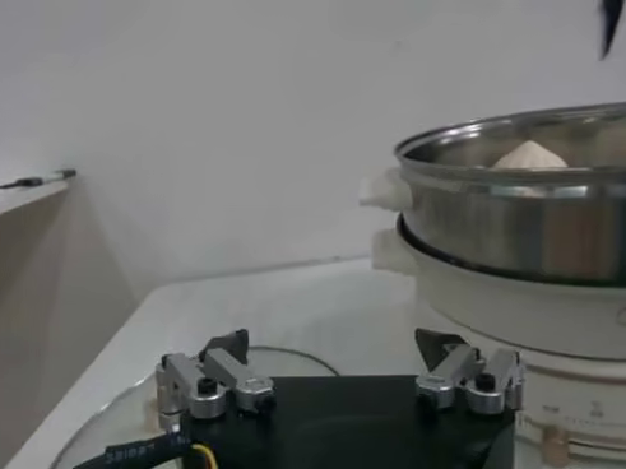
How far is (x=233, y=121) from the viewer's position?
2.150ft

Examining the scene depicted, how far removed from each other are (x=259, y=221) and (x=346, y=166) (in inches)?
6.71

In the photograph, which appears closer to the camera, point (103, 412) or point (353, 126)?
point (103, 412)

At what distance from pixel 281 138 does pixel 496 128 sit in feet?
1.064

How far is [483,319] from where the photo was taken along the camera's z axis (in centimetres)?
30.6

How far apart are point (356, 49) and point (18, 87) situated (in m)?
0.525

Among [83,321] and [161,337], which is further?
[83,321]

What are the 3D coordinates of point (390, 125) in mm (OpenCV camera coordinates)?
(120, -168, 648)

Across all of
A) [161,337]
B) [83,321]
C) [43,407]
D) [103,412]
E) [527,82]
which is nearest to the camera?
[103,412]

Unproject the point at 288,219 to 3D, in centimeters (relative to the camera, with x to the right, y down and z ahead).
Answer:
(-4.0, -2.5, 70.4)

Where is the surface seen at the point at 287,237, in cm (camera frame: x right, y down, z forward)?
(-4.3, 0.5, 71.4)

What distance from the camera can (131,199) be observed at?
69.9cm

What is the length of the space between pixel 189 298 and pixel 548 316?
1.737 ft

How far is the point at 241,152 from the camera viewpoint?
0.670 metres

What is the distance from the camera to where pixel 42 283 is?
2.461 ft

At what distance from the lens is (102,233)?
0.719 metres

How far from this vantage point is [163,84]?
0.640 m

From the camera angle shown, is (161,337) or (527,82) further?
(527,82)

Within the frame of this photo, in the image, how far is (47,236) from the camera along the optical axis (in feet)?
2.369

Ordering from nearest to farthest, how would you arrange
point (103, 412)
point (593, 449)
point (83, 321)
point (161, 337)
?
point (593, 449) < point (103, 412) < point (161, 337) < point (83, 321)

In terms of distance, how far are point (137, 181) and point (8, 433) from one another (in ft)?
2.091

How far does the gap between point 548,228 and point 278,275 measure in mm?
492

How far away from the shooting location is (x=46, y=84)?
0.644 meters
